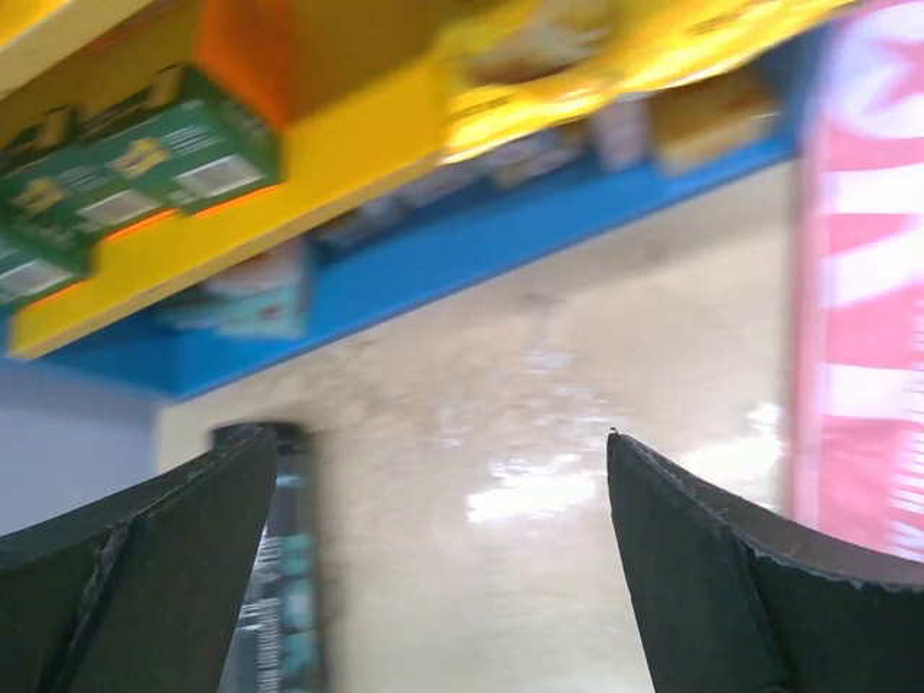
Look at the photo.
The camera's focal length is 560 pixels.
From fingertips to the pink cover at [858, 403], what's the distance? [centimetres] A rough figure will do.
Roughly 25 cm
